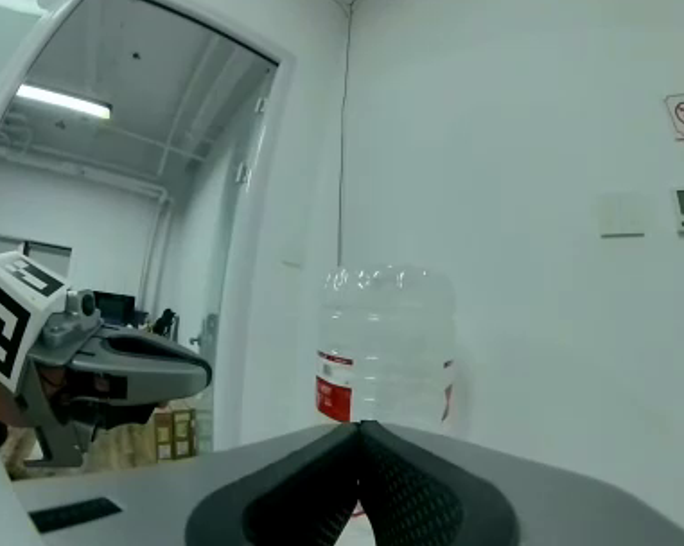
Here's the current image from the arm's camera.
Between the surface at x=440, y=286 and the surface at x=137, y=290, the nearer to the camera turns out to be the surface at x=440, y=286.
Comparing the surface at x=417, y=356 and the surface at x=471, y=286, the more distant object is the surface at x=471, y=286.
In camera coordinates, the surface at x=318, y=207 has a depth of 42.4 in.
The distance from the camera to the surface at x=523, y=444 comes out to 16.7 in.
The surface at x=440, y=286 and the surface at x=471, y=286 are 9.1 in apart.
